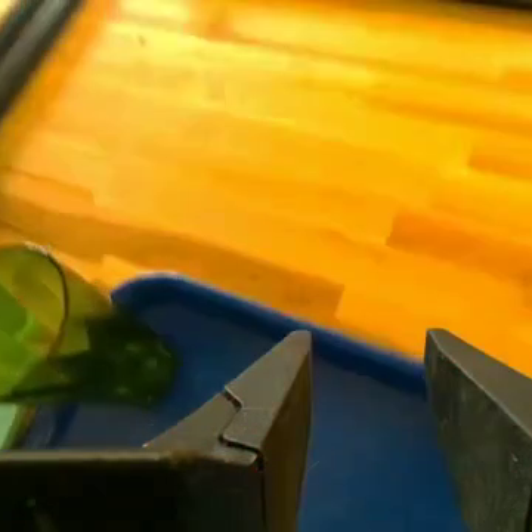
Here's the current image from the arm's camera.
> In the direction the gripper is pointing, how far off is the tray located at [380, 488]? Measure in cm.
Approx. 17.0 cm.
> gripper has to go left to reach the tray? (yes/no)
no
> What up/down adjustment of the end effector, in its own frame, centers it on the tray? Measure in cm.
Move 21.4 cm down.
